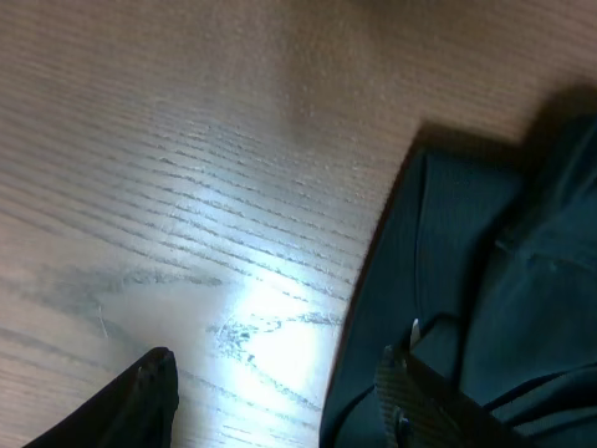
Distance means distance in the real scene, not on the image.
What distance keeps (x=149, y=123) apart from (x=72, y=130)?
0.122 feet

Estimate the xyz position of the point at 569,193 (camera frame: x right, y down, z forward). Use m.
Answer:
(0.113, -0.013, 0.174)

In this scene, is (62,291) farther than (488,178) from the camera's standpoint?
Yes

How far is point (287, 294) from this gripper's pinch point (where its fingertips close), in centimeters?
12.2

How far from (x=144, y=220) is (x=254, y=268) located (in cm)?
6.1

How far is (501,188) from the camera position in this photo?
18.9cm

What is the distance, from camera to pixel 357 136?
189 millimetres

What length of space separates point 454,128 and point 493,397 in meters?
0.140

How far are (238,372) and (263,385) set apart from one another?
0.055ft

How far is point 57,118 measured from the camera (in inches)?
7.19

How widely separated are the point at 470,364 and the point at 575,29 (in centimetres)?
16.0

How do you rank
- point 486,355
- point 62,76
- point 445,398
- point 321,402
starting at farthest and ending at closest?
point 321,402 → point 486,355 → point 62,76 → point 445,398

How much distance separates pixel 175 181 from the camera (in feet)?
0.637

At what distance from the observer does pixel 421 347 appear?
0.218 m

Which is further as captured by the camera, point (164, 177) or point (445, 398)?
point (164, 177)

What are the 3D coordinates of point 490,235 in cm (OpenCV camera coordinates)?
(9.1, 0.6, 19.6)

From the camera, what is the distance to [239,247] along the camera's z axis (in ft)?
0.678

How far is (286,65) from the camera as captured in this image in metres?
0.178

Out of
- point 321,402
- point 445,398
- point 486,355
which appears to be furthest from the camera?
point 321,402

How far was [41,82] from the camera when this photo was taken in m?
0.177

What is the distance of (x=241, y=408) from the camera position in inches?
9.56

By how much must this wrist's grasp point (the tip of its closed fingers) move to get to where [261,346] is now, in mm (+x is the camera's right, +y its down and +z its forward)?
(-15, 35, 132)

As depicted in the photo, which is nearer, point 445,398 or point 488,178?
point 445,398

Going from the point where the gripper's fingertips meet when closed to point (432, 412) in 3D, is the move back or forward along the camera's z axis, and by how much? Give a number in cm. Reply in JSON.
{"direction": "back", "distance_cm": 2.5}

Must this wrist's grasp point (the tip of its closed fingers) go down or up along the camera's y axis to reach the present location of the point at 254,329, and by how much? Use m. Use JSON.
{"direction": "down", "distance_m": 0.024}

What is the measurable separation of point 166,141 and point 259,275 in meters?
0.082

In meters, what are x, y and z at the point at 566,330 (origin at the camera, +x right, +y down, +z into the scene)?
(0.126, 0.050, 0.195)
